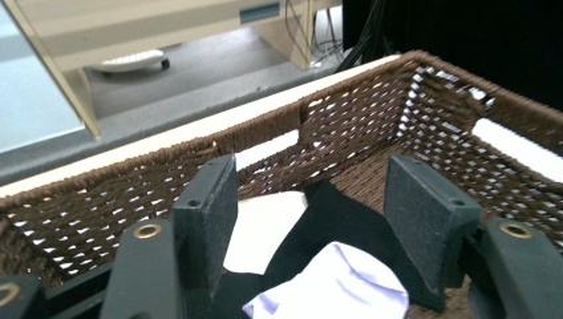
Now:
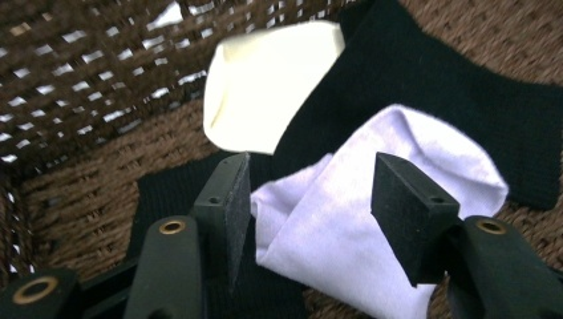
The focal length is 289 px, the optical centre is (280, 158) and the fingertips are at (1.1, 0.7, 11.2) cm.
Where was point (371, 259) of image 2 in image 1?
out of view
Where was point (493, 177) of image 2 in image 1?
[397, 284]
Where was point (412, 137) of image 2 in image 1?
[346, 261]
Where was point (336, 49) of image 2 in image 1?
[303, 207]
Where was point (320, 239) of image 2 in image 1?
out of view
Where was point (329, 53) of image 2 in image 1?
[299, 210]
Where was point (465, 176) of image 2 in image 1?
[382, 285]
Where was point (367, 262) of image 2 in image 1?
out of view
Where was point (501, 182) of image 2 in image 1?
[402, 288]
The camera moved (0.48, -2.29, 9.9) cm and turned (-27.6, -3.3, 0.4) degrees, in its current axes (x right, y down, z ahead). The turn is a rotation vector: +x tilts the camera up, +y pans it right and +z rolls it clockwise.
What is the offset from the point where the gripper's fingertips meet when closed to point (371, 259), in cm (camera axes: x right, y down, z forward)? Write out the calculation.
In image 1: out of view, so can't triangulate
Depth by eye: about 13.2 cm
Right of the camera = (x - centre x) * depth / focal length = (371 - 280) * 13.2 / 289 = 4.2 cm
Down from the camera = (y - centre y) * depth / focal length = (259 - 158) * 13.2 / 289 = 4.6 cm
From the fingertips = (right, down, depth) - fingertips = (4.2, 4.6, 13.2) - (1.1, 0.7, 11.2) = (3.1, 3.9, 2.0) cm
Would the fingertips close on that exact spot? no
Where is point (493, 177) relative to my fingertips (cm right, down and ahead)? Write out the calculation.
In image 1: (397, 284)
Lens distortion: small
With the camera's turn undone = (397, 284) rotated by (27.6, 3.3, -0.4) degrees = (407, 138)
Parallax in x = 407 - 493 = -86 px
Pixels from centre = 407 - 280 = 127 px
Depth = (focal length * move right - pixels from centre * move ahead) / parallax = (289 * 0.48 - 127 * 9.9) / (-86) = (138.72 - 1257.3) / (-86) = -1118.58 / (-86) = 13.0 cm
Right of the camera = (x - centre x) * depth / focal length = (493 - 280) * 13.0 / 289 = 9.6 cm
Down from the camera = (y - centre y) * depth / focal length = (177 - 158) * 13.0 / 289 = 0.9 cm
From the fingertips = (right, down, depth) - fingertips = (9.6, 0.9, 13.0) - (1.1, 0.7, 11.2) = (8.5, 0.2, 1.8) cm
Would the fingertips close on that exact spot? no
